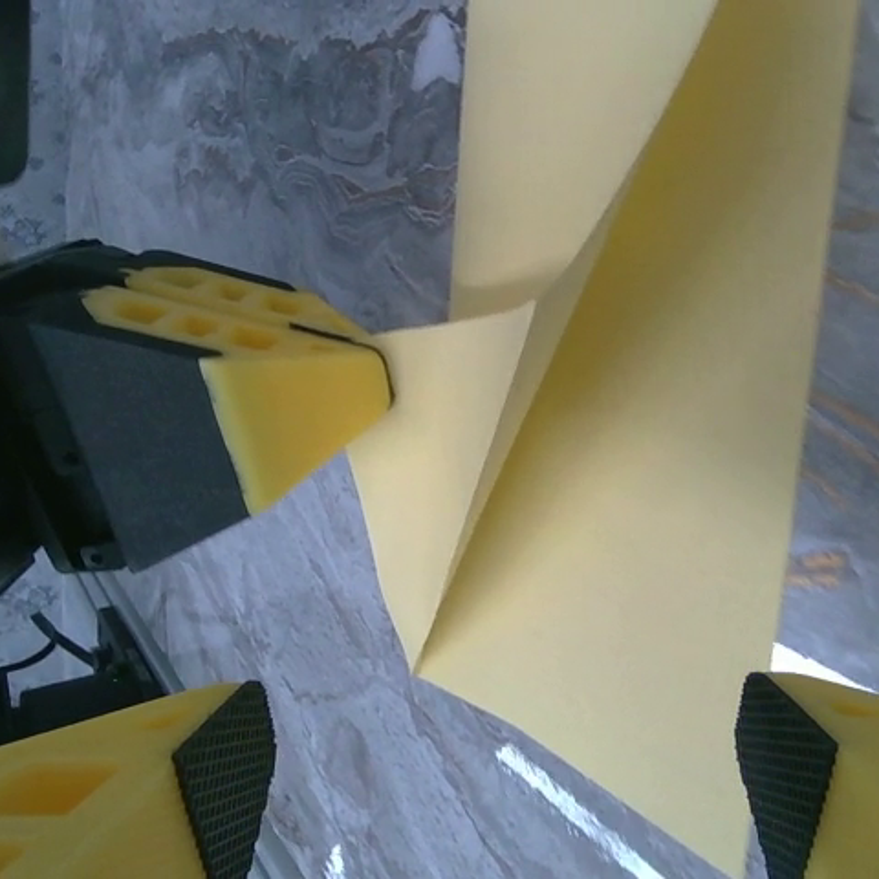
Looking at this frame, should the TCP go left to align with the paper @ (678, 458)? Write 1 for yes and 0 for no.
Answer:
0
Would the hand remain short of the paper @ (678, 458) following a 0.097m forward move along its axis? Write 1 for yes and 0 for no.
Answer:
0
